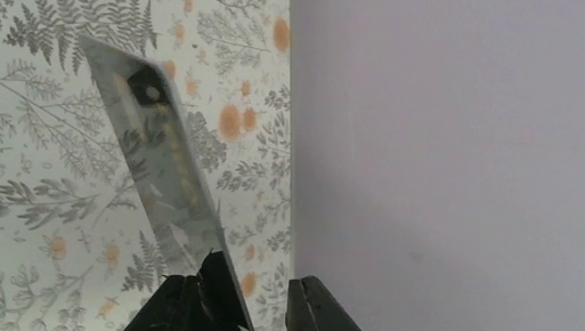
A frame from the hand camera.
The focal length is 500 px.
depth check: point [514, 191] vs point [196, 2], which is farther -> Point [514, 191].
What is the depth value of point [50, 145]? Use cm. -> 35.7 centimeters.
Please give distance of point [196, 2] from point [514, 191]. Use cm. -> 44.9 centimeters.
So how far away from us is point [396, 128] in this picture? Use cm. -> 71.0 centimeters.
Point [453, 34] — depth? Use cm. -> 66.6 centimeters.
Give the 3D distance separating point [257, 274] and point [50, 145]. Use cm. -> 34.2 centimeters.
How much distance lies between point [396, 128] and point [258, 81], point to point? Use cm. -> 21.5 centimeters.
